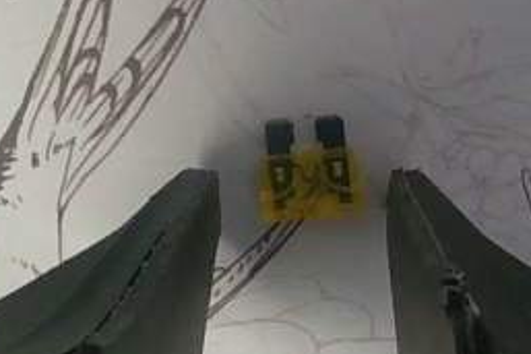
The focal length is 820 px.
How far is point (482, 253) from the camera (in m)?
0.101
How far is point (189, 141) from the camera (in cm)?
15.0
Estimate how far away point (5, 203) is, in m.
0.154
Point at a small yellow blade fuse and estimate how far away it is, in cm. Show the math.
Pixel: (315, 181)
Opposite edges: (261, 171), (358, 164)
Size in the image = √((358 - 261)² + (171 - 164)²) = 97 px
Physical size ≈ 1.8 cm
Distance from the camera = focal length × physical size / size in the image = 820 × 1.8 / 97 = 15.2 cm
